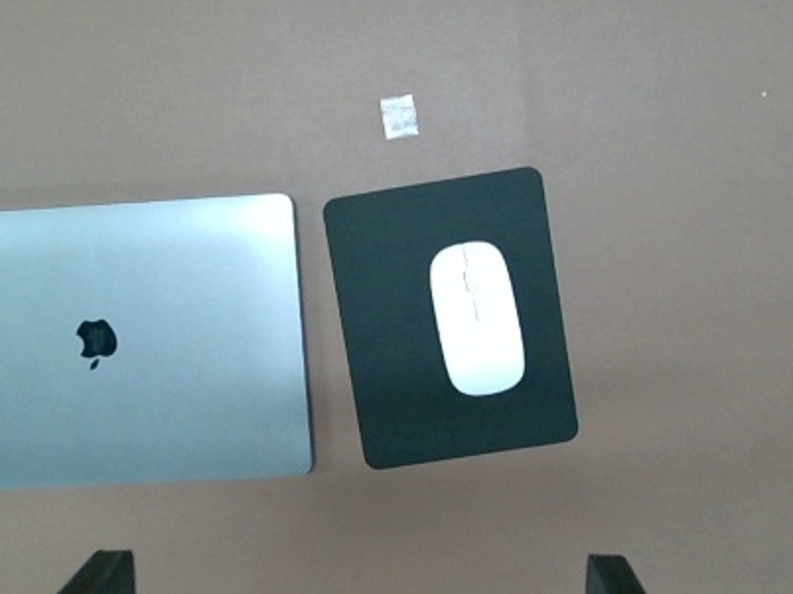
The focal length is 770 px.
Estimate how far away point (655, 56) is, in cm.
55.1
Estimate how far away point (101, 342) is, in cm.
57.0
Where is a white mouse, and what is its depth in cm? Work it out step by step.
Position in the image: (472, 293)
Edge pixels: (462, 243), (492, 394)
Size in the image = √((492 - 462)² + (394 - 243)²) = 154 px
Physical size ≈ 11.5 cm
Depth = focal length · physical size / size in the image = 770 · 11.5 / 154 = 57.5 cm
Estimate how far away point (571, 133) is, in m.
0.558
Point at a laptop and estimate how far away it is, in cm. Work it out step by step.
Position in the image: (95, 344)
Edge pixels: (93, 205), (111, 483)
Size in the image = √((111 - 93)² + (483 - 205)²) = 279 px
Physical size ≈ 21.1 cm
Depth = focal length · physical size / size in the image = 770 · 21.1 / 279 = 58.2 cm
